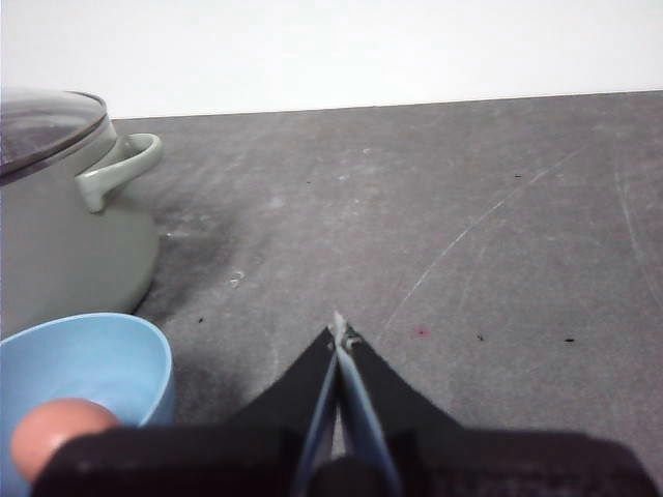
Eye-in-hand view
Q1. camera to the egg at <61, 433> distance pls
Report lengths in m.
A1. Maybe 0.220 meters.

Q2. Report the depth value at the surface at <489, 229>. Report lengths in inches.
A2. That's 16.0 inches.

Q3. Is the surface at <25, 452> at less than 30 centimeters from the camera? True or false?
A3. True.

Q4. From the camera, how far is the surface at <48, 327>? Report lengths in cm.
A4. It's 26.1 centimeters away.

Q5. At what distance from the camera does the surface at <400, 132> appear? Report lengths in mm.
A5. Depth: 641 millimeters.

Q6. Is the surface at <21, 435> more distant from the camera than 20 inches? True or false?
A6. False.

